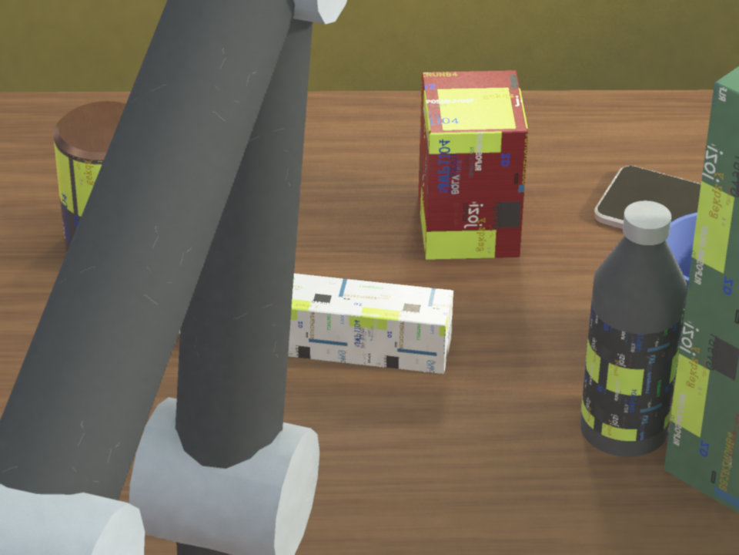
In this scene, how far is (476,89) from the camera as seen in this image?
161.9cm

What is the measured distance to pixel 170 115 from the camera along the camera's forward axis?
100.4 cm

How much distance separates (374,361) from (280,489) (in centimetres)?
37.5

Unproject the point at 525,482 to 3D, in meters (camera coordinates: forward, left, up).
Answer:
(1.459, -0.105, -0.138)

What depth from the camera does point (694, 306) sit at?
4.503 feet

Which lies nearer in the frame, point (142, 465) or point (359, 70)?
point (142, 465)

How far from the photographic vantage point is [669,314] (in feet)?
4.61

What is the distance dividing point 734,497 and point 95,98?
2.214ft

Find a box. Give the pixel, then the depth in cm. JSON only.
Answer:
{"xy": [472, 164], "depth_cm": 159.2}

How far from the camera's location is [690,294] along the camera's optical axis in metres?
1.37

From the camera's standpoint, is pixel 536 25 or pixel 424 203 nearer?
pixel 424 203

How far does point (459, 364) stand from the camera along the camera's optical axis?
1.55m

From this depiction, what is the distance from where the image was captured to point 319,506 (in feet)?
4.72

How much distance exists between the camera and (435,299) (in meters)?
1.54

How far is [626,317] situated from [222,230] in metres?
0.37

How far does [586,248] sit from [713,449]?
27.9 centimetres

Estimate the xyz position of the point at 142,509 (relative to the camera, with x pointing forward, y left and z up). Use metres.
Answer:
(1.203, 0.126, -0.129)

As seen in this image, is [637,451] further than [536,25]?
No
